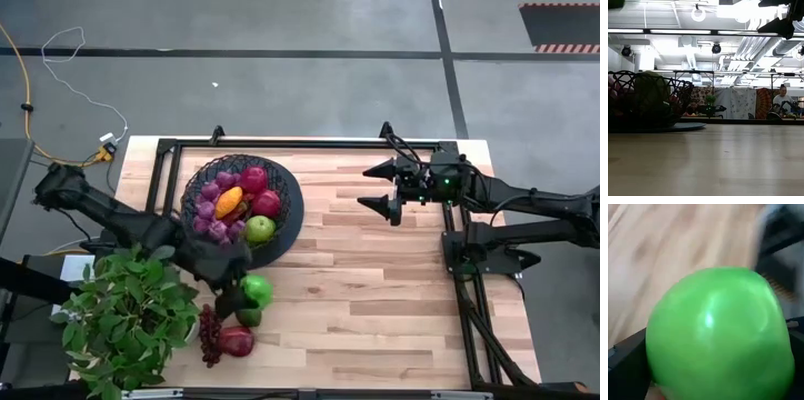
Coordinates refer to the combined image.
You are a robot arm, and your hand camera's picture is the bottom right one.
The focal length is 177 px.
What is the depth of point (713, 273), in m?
0.094
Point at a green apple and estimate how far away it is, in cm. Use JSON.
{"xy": [718, 332], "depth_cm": 7.5}
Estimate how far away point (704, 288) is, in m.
0.085
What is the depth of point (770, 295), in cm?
9.0
